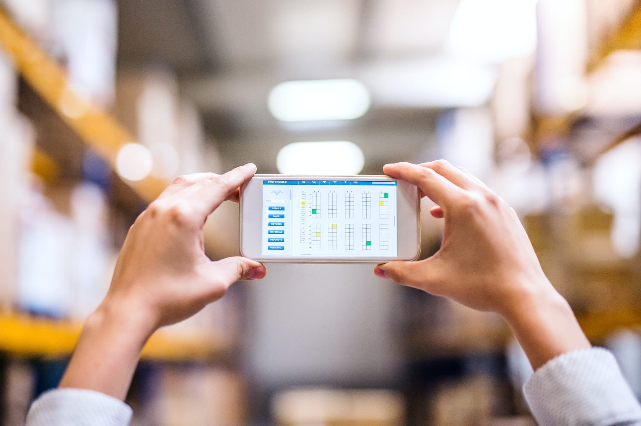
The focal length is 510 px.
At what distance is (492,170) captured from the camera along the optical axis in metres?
2.21

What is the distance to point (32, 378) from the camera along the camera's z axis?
1.24 m

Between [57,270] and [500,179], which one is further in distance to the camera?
[500,179]

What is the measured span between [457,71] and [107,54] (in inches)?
73.4

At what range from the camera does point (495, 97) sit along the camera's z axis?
6.86 ft

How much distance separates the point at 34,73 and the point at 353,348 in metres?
3.23

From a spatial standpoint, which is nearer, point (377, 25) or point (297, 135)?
point (377, 25)

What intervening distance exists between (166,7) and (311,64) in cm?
80

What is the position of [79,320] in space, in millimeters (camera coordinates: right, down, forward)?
(-625, 279, 1324)

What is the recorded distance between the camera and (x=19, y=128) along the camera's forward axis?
1047 mm

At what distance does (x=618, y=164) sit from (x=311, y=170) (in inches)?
84.8

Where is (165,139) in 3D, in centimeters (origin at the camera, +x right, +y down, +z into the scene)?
(-64, -31, 212)

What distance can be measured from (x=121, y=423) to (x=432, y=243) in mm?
2768

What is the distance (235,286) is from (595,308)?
2.63 m

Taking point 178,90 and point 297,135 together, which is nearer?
point 178,90

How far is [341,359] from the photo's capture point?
3859mm

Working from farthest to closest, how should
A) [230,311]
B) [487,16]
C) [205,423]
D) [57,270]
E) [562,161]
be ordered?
[230,311], [205,423], [487,16], [562,161], [57,270]

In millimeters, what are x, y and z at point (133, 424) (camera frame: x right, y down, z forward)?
(-693, 785, 1896)

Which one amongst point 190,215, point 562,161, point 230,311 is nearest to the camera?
point 190,215

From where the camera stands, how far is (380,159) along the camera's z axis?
3949 mm

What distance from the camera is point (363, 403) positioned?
116 inches

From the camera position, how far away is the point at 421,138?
148 inches

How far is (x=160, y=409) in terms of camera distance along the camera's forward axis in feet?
6.92
